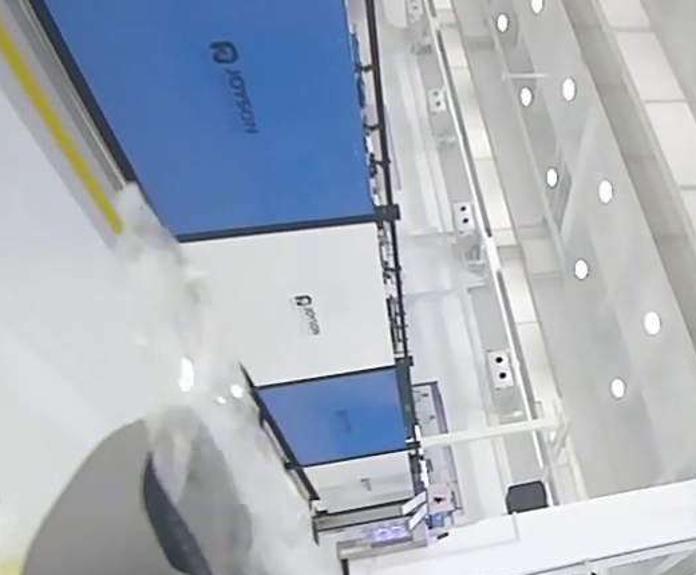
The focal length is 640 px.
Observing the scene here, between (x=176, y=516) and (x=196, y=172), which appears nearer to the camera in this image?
(x=176, y=516)

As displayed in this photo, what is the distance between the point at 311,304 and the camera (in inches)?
149.09

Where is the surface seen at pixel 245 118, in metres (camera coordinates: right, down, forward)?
(-0.377, -0.641, 2.855)

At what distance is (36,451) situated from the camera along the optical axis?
211.5cm

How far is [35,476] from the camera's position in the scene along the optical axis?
2082mm

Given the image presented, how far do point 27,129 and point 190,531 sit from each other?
269.8cm

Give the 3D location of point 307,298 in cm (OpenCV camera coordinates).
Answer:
(-21.4, 6.1, 373.4)

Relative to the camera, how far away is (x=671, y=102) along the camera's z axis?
20.628 ft

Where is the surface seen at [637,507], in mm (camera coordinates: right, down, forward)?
(2649, 1998, 5381)

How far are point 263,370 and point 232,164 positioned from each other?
5.130 ft

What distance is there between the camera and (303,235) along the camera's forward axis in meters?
3.380

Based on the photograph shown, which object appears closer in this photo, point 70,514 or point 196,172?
point 70,514

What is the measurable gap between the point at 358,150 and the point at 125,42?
0.910m

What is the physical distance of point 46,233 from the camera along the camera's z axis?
98.90 inches

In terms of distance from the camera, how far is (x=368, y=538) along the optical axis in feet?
20.351

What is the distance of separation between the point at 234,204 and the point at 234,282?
525 millimetres

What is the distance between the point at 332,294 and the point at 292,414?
1.222 meters

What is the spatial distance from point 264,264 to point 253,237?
0.621ft

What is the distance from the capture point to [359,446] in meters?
5.102

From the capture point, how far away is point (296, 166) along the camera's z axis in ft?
10.002
